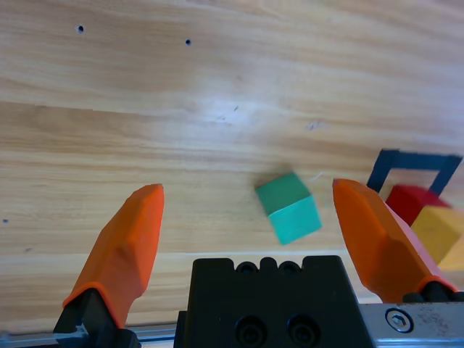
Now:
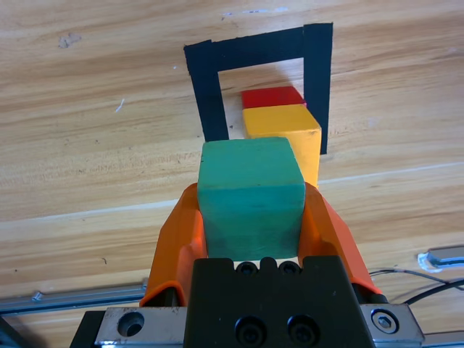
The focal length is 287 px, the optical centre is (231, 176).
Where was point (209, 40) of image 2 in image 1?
[398, 149]
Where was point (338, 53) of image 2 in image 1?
[456, 173]
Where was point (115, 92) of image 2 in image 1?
[320, 167]
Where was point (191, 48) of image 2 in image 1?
[385, 151]
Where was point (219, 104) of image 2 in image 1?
[378, 189]
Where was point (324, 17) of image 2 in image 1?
[461, 152]
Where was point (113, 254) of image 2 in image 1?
hidden
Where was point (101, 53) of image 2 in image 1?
[329, 139]
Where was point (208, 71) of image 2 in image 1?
[385, 167]
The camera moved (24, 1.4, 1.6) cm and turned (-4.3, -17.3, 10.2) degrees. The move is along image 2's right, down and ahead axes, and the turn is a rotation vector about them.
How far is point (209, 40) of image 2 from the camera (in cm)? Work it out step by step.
In image 1: (398, 149)
Lens distortion: small
Corrected for the turn = (398, 149) rotated by (4.3, 17.3, -10.2) degrees = (535, 69)
Disparity in x = 535 − 209 = 326 px
Pixels from centre = 535 − 231 = 304 px
Depth = (focal length × move right − pixels from centre × move ahead) / disparity = (287 × 24 − 304 × 1.6) / 326 = (6888 − 486.4) / 326 = 6401.6 / 326 = 19.6 cm
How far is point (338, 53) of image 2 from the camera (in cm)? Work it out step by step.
In image 1: (456, 173)
Lens distortion: small
Corrected for the turn = (456, 173) rotated by (4.3, 17.3, -10.2) degrees = (642, 80)
Disparity in x = 642 − 338 = 304 px
Pixels from centre = 642 − 231 = 411 px
Depth = (focal length × move right − pixels from centre × move ahead) / disparity = (287 × 24 − 411 × 1.6) / 304 = (6888 − 657.6) / 304 = 6230.4 / 304 = 20.5 cm
